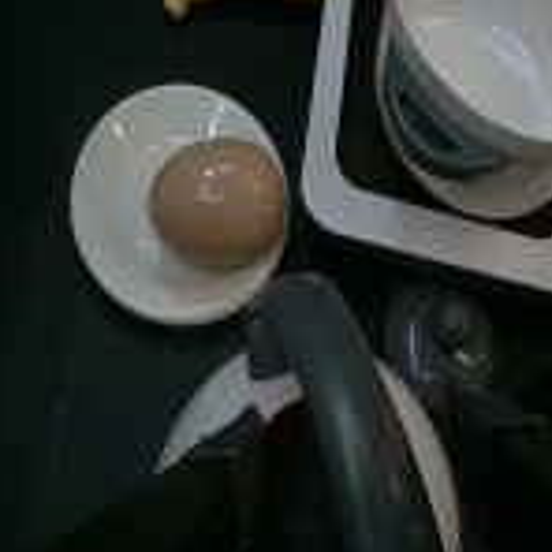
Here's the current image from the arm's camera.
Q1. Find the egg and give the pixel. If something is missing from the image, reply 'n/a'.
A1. (x=221, y=203)

